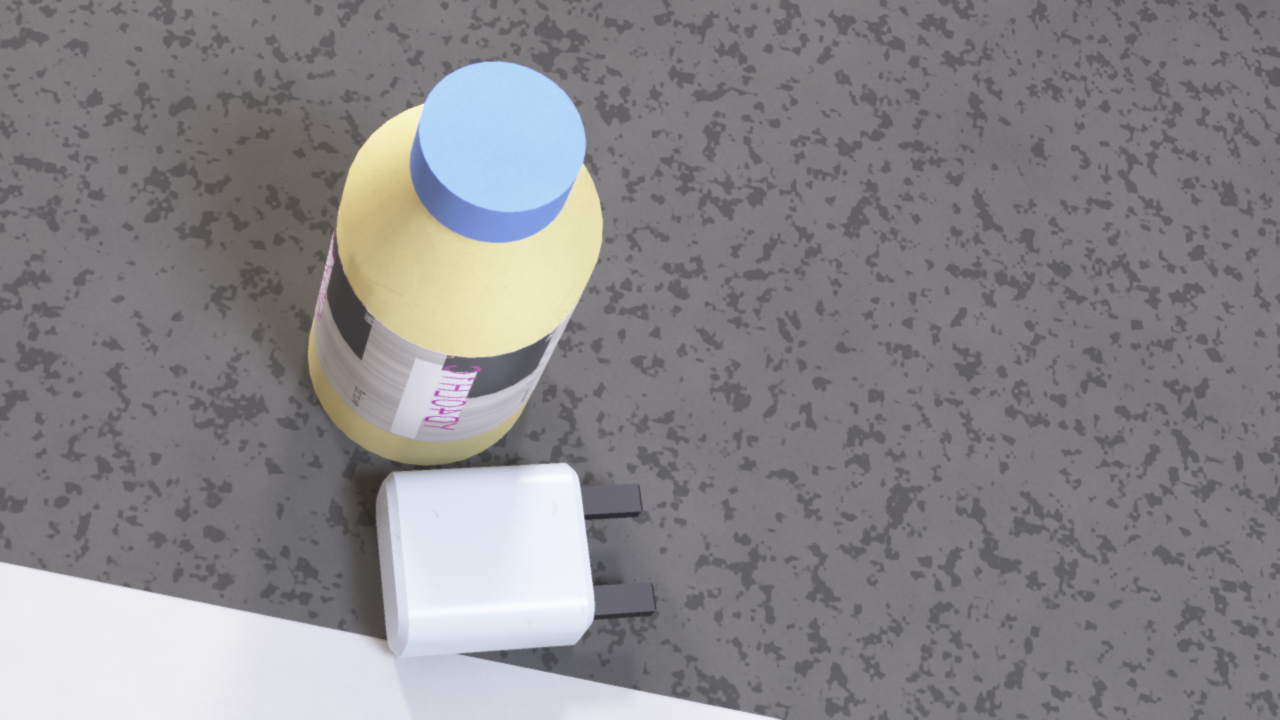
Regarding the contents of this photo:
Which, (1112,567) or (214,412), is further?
(1112,567)

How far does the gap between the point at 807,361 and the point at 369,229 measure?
13.6 cm

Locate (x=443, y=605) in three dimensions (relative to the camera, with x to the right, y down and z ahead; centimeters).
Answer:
(-4.0, 4.9, 44.2)

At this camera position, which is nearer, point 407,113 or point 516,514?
point 407,113

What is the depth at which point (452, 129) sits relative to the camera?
1.273 feet

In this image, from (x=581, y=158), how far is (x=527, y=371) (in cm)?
6.4

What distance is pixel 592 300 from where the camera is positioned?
1.641 feet

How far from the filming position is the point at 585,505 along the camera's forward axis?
0.467 metres

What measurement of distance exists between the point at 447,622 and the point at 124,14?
164 millimetres

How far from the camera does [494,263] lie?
400 millimetres

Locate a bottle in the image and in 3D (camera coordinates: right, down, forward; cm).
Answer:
(454, 265), at (-3.4, -1.7, 40.0)

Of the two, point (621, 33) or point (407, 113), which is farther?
point (621, 33)

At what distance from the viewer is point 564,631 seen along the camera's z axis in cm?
45.1

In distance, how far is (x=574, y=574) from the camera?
45.1 centimetres

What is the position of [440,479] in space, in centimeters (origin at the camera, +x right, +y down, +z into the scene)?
(-4.1, 2.5, 45.2)

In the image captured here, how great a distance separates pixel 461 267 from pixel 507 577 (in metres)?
0.077

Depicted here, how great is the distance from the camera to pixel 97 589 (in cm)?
45.0

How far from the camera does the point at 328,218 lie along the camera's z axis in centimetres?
49.3
